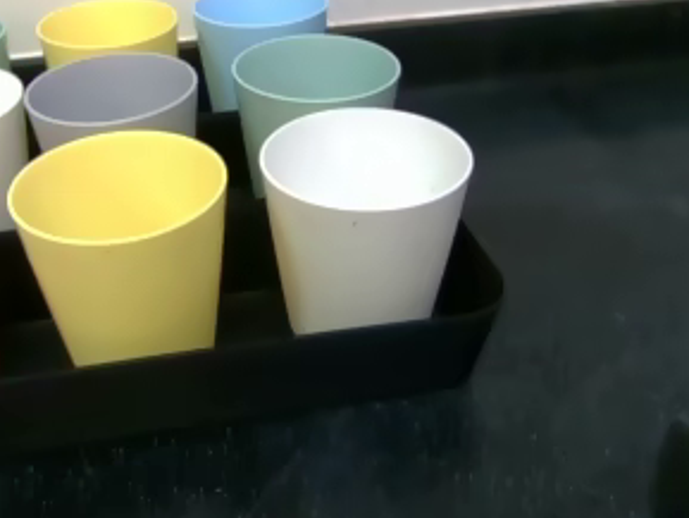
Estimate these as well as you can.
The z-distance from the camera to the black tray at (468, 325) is 28.3 cm.
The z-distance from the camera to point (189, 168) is 27.5 cm.
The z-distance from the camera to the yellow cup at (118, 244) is 23.0 cm.
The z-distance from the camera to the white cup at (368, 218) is 25.0 cm.
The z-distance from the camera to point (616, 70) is 54.1 cm.
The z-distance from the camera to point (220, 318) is 33.2 cm.
